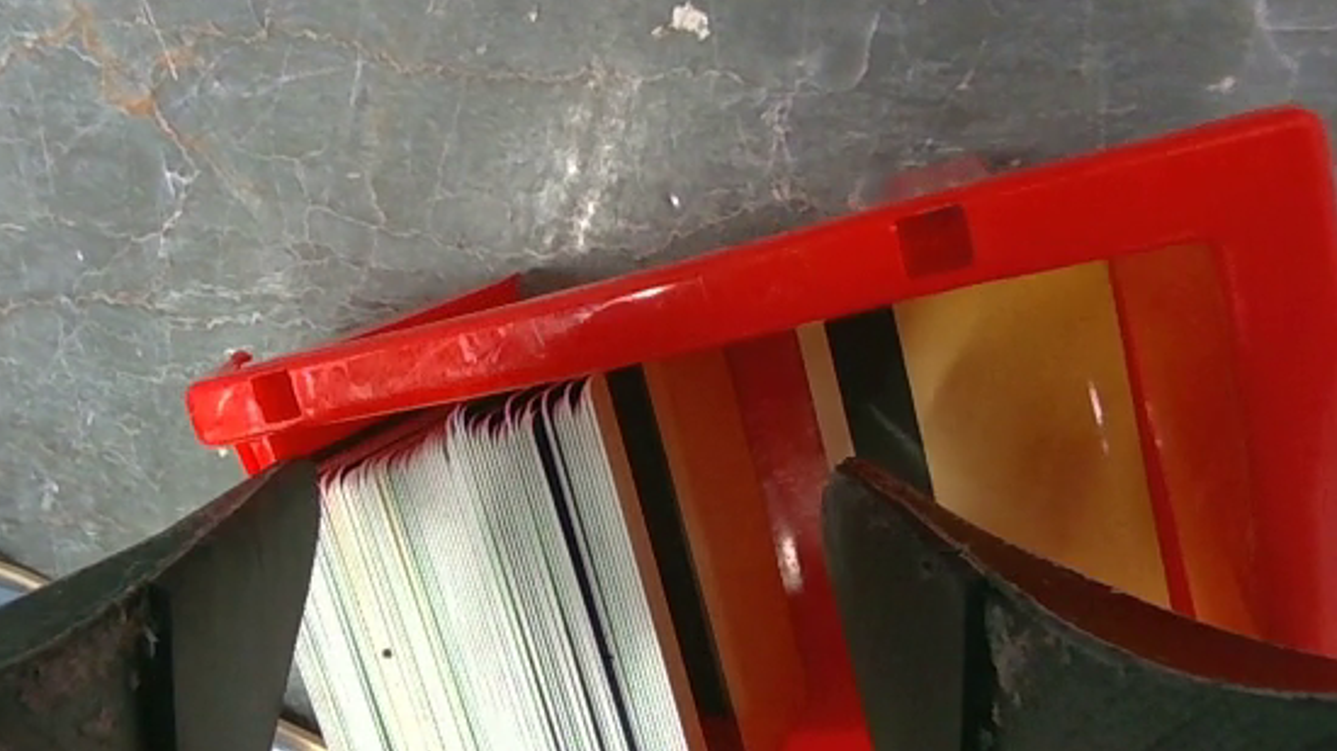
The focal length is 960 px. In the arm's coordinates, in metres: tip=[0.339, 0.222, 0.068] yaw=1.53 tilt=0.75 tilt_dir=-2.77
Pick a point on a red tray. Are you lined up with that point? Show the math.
Red tray: pixel (1240, 190)
Where the gripper would land if it went straight down: (565, 478)
Error right in the image ≈ 0.079 m
Error up in the image ≈ 0.046 m
Image right, in the arm's axes = (cos(yaw), sin(yaw)) = (cos(1.53), sin(1.53)) = (0.041, 0.999)
Image up, in the arm's axes = (-sin(yaw), cos(yaw)) = (-0.999, 0.041)
Move = error right * image right + error up * image up = 0.079 * (0.041, 0.999) + 0.046 * (-0.999, 0.041) = (-0.043, 0.081) m
Target = tip + move = (0.339, 0.222) + (-0.043, 0.081) = (0.296, 0.303) m
Length of the move = sqrt((-0.043)^2 + 0.081^2) = 0.092 m
Lined up (within 0.02 m)? 0.092 >= 0.02, so no
